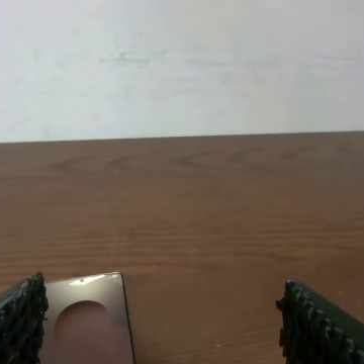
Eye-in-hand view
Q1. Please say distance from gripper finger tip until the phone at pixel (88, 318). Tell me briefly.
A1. Measured from the fingertips, the phone at pixel (88, 318) is 21.8 centimeters away.

